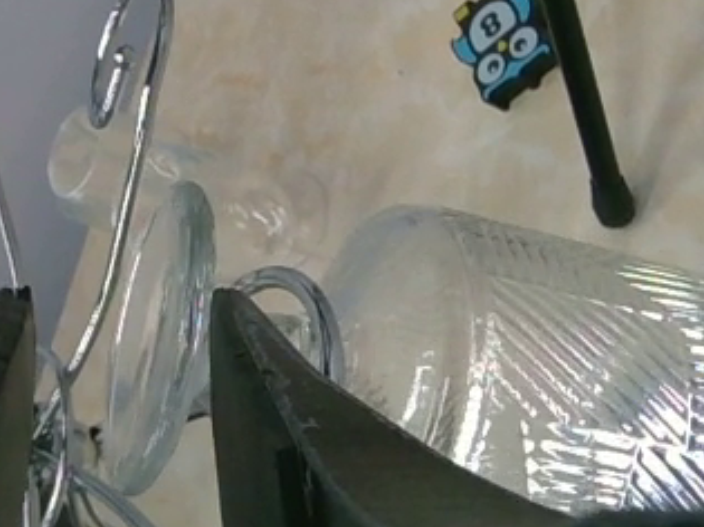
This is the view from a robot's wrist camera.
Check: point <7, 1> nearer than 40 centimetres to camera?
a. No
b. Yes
a. No
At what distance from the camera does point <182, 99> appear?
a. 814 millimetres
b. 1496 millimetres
a. 814 millimetres
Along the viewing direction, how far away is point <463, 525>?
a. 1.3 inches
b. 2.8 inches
b. 2.8 inches
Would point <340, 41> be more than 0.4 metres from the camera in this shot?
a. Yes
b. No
a. Yes
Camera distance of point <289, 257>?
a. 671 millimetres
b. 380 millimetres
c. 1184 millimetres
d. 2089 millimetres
a. 671 millimetres
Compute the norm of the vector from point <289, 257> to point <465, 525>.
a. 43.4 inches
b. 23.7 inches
b. 23.7 inches
